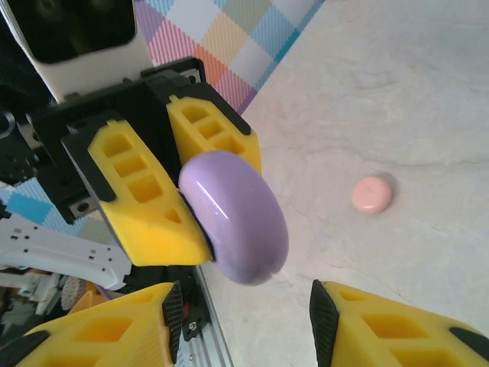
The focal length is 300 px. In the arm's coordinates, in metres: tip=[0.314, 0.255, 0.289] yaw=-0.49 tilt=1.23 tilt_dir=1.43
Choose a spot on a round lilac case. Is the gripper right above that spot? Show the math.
Round lilac case: pixel (234, 206)
Going straight down, the gripper lands at: (474, 363)
Gap right in the image ≈ 0.011 m (measured in the arm's xy plane; from this camera angle, the point appears left of the landing spot)
Gap up in the image ≈ 0.023 m
Image right, in the arm's axes = (cos(yaw), sin(yaw)) = (cos(-0.49), sin(-0.49)) = (0.882, -0.471)
Image up, in the arm's axes = (-sin(yaw), cos(yaw)) = (0.471, 0.882)
Move = gap right × image right + gap up × image up = 0.011 × (0.882, -0.471) + 0.023 × (0.471, 0.882) = (0.021, 0.015) m
Goal = tip + move = (0.314, 0.255) + (0.021, 0.015) = (0.335, 0.270) m
Distance to move = √(0.021² + 0.015²) = 0.026 m
Lined up (within 0.02 m)? 0.026 ≥ 0.02, so no
